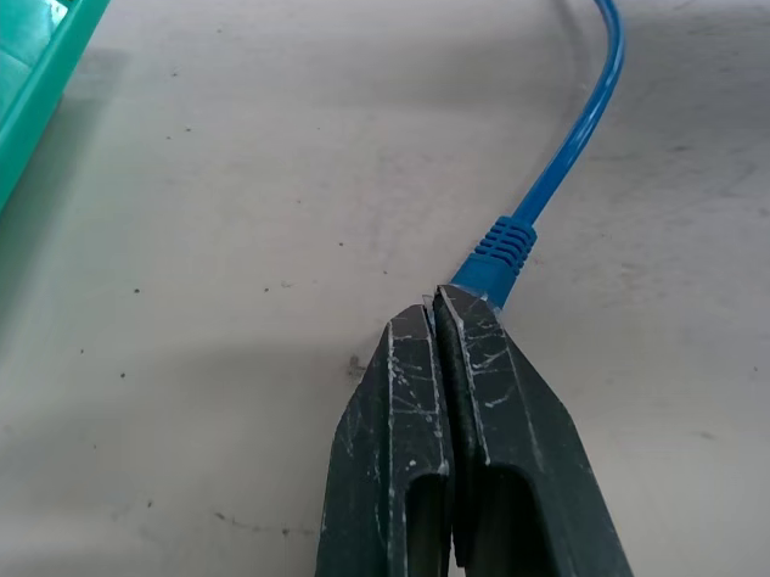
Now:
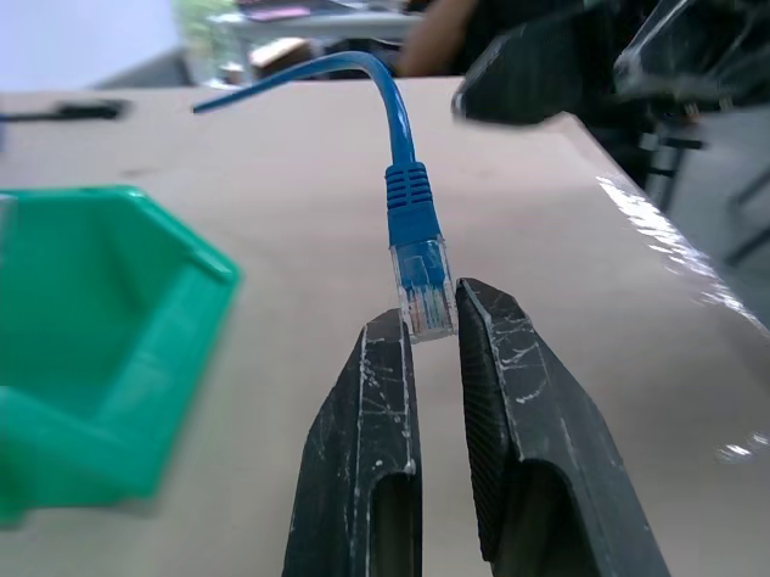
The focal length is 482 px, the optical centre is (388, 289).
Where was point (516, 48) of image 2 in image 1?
out of view
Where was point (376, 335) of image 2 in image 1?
on the gripper
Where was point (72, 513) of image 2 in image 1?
out of view
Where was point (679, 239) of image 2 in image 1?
out of view
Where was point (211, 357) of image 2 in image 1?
[93, 130]
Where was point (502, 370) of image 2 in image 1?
on the gripper
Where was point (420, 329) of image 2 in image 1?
moved
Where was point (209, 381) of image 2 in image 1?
[91, 165]
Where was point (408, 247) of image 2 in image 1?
moved
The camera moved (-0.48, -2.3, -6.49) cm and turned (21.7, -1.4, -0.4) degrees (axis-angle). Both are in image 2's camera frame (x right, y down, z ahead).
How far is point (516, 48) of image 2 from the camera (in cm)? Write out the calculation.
In image 1: out of view, so can't triangulate
Depth ≈ 14.0 cm
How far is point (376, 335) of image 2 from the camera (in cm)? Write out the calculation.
In image 1: it moves with the camera, so can't triangulate
Depth ≈ 8.0 cm
